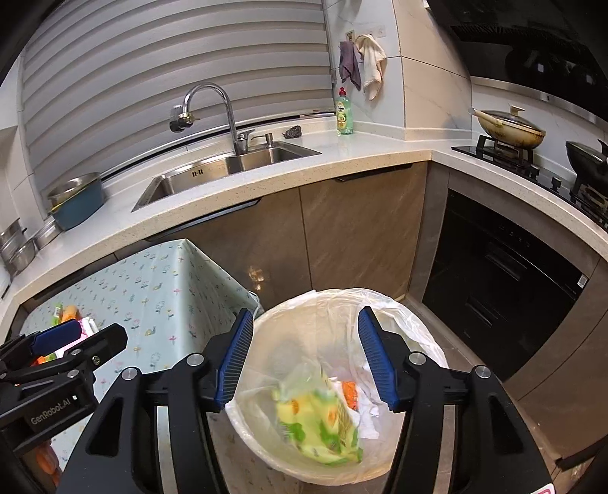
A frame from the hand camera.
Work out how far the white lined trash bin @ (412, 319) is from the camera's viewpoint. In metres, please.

It's about 0.265m away.

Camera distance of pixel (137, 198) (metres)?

I'd say 0.609m.

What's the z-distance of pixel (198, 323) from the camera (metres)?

Maybe 0.319m.

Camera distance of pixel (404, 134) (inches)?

About 29.9in.

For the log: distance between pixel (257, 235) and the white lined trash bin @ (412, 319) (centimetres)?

It comes to 44.1cm.

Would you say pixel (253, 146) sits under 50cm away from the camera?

Nope

